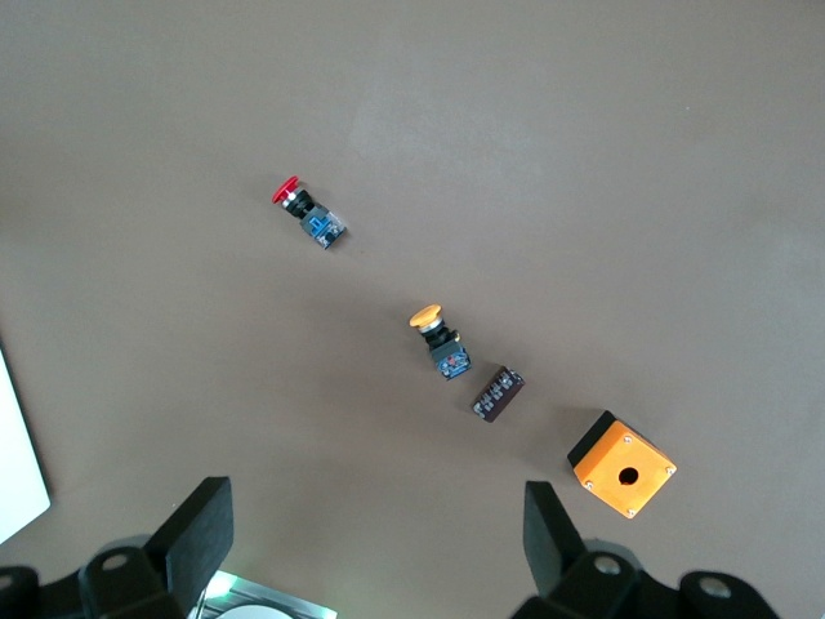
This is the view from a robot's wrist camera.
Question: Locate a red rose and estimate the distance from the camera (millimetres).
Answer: Not in view

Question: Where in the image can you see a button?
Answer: (306, 213)

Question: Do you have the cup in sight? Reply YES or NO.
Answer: NO

